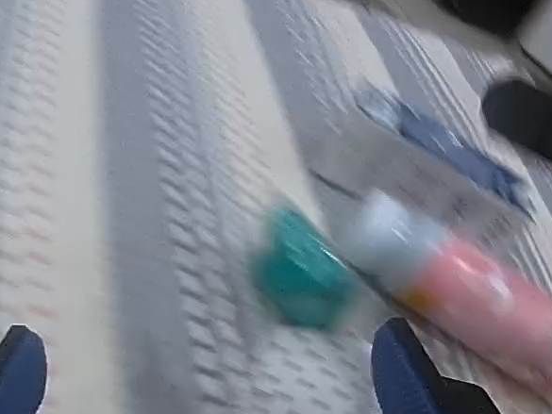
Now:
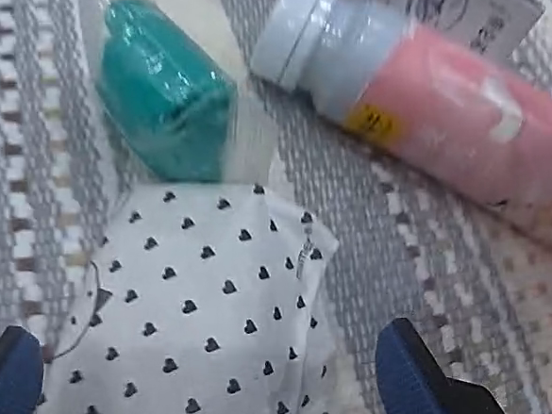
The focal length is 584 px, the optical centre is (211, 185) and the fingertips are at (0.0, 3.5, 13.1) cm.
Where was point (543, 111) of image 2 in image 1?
[527, 294]
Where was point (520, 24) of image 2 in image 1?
[517, 230]
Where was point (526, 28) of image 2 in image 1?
[522, 231]
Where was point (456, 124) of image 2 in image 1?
[469, 302]
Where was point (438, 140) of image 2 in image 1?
[456, 312]
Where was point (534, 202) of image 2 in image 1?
[515, 354]
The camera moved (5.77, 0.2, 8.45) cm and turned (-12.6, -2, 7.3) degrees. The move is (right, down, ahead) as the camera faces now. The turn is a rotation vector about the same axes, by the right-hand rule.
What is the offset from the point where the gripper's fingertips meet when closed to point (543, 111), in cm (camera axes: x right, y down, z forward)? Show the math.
Match in image 1: (527, 294)
Lens distortion: too large to triangulate
Estimated depth ≈ 17.9 cm
Right of the camera ≈ 11.6 cm
Down from the camera ≈ -2.6 cm
From the fingertips = (right, down, depth) − fingertips = (11.6, -2.6, 17.9) − (0.0, 3.5, 13.1) = (11.6, -6.1, 4.8) cm
Would the fingertips close on that exact spot? no
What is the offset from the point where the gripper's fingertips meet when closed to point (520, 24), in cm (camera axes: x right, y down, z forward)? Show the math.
Match in image 1: (517, 230)
Lens distortion: too large to triangulate
Estimated depth ≈ 21.5 cm
Right of the camera ≈ 13.1 cm
Down from the camera ≈ -6.8 cm
From the fingertips = (right, down, depth) − fingertips = (13.1, -6.8, 21.5) − (0.0, 3.5, 13.1) = (13.1, -10.3, 8.4) cm
Would the fingertips close on that exact spot? no
